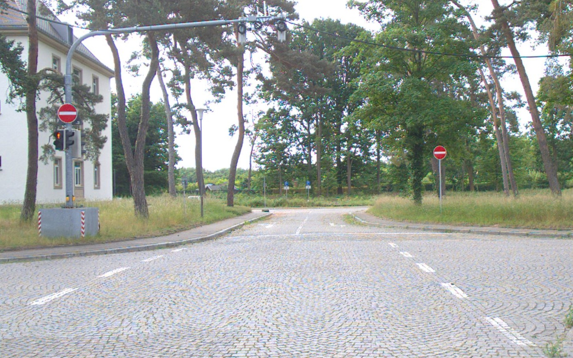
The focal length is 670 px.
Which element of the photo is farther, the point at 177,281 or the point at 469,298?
the point at 177,281

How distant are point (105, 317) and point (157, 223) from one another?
18.8 metres

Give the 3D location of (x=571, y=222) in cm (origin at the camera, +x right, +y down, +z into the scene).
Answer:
(1038, 150, 2382)

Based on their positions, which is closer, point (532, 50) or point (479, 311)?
point (479, 311)

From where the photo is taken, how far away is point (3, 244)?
20.2 meters

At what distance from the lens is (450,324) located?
294 inches

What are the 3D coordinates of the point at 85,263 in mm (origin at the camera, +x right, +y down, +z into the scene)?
(-4731, 1903, 16244)

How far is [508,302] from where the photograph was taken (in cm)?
892

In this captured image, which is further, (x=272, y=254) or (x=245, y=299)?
(x=272, y=254)

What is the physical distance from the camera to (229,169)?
51.7 m

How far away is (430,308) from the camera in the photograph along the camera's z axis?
28.3 ft

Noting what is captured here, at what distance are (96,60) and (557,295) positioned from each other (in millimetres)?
56886

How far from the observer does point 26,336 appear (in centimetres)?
777

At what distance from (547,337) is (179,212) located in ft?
81.1

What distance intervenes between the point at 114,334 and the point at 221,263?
724 centimetres

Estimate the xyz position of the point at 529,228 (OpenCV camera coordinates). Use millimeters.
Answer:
(9091, 1773, 24604)

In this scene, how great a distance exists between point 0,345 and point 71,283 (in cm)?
480

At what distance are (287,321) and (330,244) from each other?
1153cm

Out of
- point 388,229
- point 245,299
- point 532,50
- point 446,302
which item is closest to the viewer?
point 446,302

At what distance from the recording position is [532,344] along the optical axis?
6.45 metres

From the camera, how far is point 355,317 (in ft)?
26.3

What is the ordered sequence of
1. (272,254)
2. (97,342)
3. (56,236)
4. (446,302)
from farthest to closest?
(56,236) → (272,254) → (446,302) → (97,342)

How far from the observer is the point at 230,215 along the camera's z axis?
42.2m
